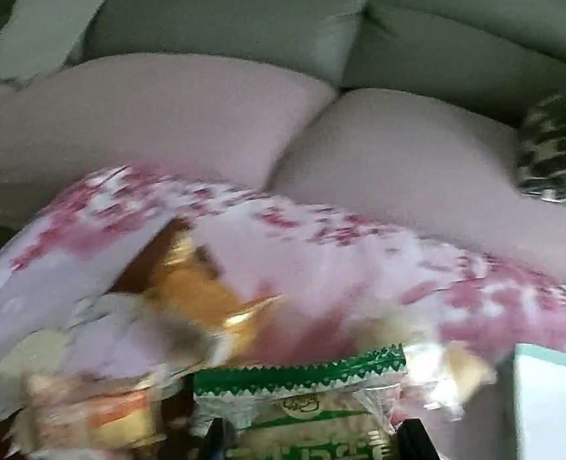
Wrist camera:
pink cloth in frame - yep
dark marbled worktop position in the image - no dark marbled worktop in this image
